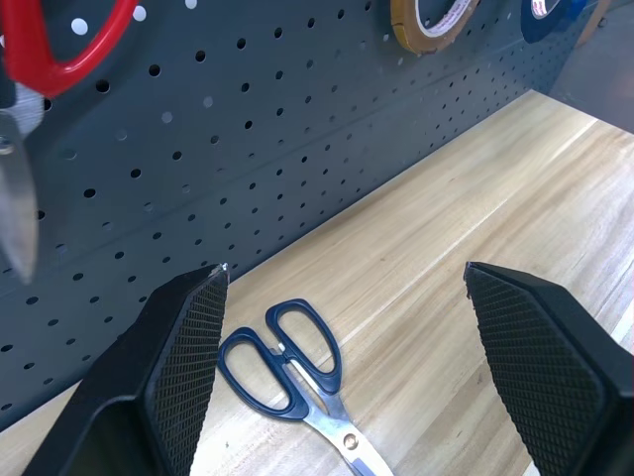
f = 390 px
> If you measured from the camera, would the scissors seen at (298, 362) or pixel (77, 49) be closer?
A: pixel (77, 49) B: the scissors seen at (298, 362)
A
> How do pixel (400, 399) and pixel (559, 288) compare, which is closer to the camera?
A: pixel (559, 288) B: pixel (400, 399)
A
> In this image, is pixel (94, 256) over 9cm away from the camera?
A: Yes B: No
A
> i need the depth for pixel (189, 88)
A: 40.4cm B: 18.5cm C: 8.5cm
B
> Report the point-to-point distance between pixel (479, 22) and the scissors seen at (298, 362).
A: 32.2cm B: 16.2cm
A
